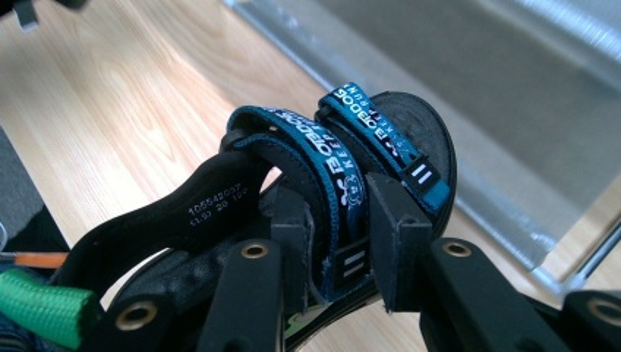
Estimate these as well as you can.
Prompt: I'd like the distance from the camera to the spot at (65, 44).
A: 18 cm
B: 39 cm
C: 85 cm
D: 186 cm
Response: B: 39 cm

Prompt: Estimate the camera's range to the spot at (384, 258).
A: 22 cm
B: 8 cm
C: 13 cm
Response: B: 8 cm

Prompt: the depth at the spot at (75, 50)?
A: 20 cm
B: 39 cm
Response: B: 39 cm

Prompt: how far away is the spot at (541, 125) from the spot at (75, 50)
A: 53 cm
B: 12 cm
C: 25 cm
D: 113 cm
Response: A: 53 cm

Prompt: depth from camera for the spot at (604, 253)
A: 41 cm
B: 27 cm
C: 61 cm
D: 91 cm
Response: B: 27 cm

Prompt: Tell me how far into the scene the spot at (541, 125) sits, measured from the camera.
A: 32 cm
B: 51 cm
C: 20 cm
Response: A: 32 cm

Prompt: Which of the two, the spot at (530, 214) or the spot at (161, 31), is further from the camera?
A: the spot at (161, 31)
B: the spot at (530, 214)
Response: A: the spot at (161, 31)

Prompt: If I drew a straight line from the spot at (384, 258) to the spot at (530, 214), how long would it be?
A: 28 cm
B: 49 cm
Response: A: 28 cm

